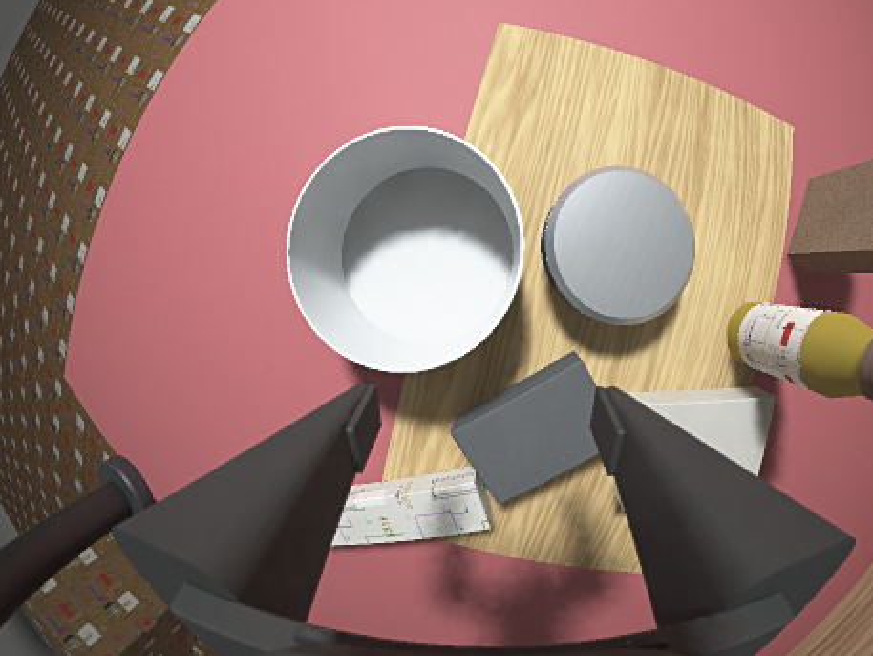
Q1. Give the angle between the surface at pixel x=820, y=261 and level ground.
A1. 90°

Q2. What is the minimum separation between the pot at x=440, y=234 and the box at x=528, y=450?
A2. 3.9 cm

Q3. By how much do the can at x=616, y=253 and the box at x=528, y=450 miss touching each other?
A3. 2.2 cm

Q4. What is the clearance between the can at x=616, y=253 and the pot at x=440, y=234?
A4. 1.3 cm

